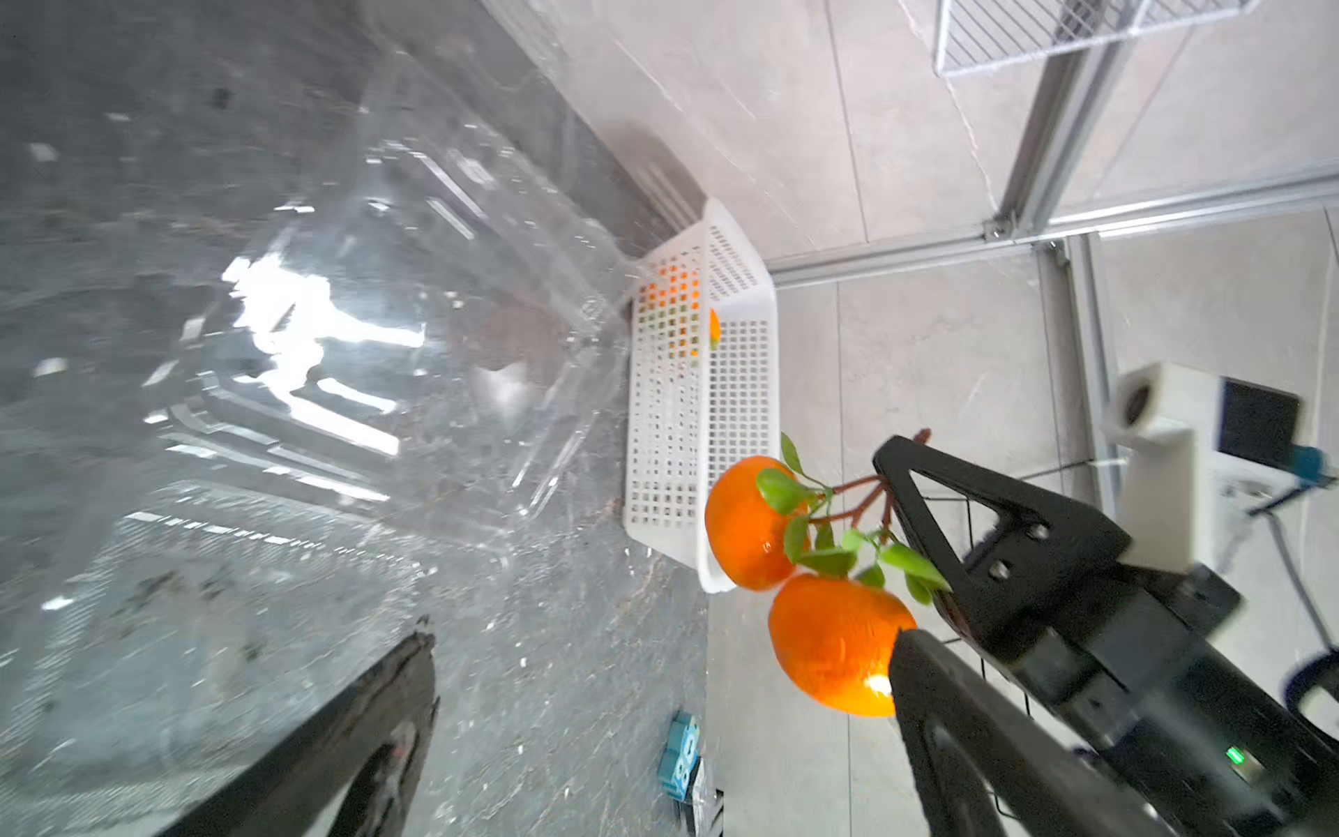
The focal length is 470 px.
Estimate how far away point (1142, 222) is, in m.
0.546
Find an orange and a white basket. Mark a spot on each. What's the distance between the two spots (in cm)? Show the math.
Orange: at (834, 623), depth ~ 18.4 cm
White basket: at (685, 443), depth ~ 42.3 cm
Offset across the image ~ 6.7 cm
Depth offset = 42.3 - 18.4 = 23.9 cm
Total distance = sqrt(offset across the image**2 + depth offset**2) = sqrt(6.7**2 + 23.9**2) = 24.8 cm
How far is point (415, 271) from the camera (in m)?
0.282
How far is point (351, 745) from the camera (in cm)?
7.1
